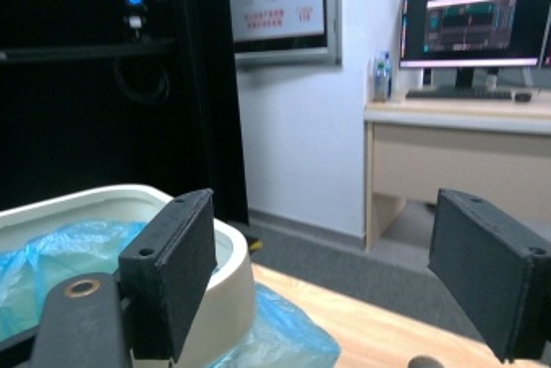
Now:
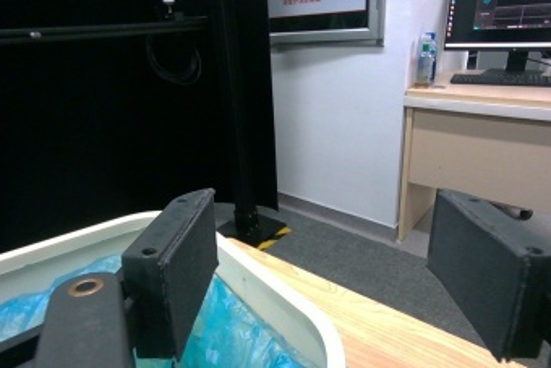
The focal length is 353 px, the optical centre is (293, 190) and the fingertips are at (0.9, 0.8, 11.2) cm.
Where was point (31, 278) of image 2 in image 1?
[8, 238]
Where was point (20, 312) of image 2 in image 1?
out of view
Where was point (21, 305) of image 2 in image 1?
[0, 260]
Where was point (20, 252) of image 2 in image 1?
out of view
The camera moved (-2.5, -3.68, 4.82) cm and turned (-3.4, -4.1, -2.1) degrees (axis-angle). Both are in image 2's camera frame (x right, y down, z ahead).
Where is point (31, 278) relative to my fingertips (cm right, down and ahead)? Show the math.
Same point in image 1: (8, 238)
Lens distortion: small
With the camera's turn undone = (8, 238) rotated by (3.4, 4.1, 2.1) degrees = (48, 205)
Shift in y = 205 - 278 = -73 px
Pixels from centre = 205 - 190 = 15 px
Depth = (focal length * move down - pixels from centre * move ahead) / shift = (353 * (-3.68) - 15 * 4.82) / (-73) = (-1299.04 - 72.3) / (-73) = -1371.34 / (-73) = 18.8 cm
Right of the camera = (x - centre x) * depth / focal length = (31 - 293) * 18.8 / 353 = -14.0 cm
Down from the camera = (y - centre y) * depth / focal length = (278 - 190) * 18.8 / 353 = 4.7 cm
From the fingertips = (right, down, depth) - fingertips = (-14.0, 4.7, 18.8) - (0.9, 0.8, 11.2) = (-14.9, 3.9, 7.6) cm
Between the fingers? no
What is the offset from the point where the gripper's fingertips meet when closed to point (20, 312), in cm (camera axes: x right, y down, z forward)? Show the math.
Same point in image 1: out of view, so can't triangulate
Estimated depth ~ 17.8 cm
Right of the camera ~ -14.0 cm
Down from the camera ~ 6.2 cm
From the fingertips = (right, down, depth) - fingertips = (-14.0, 6.2, 17.8) - (0.9, 0.8, 11.2) = (-14.9, 5.4, 6.6) cm
Between the fingers? no
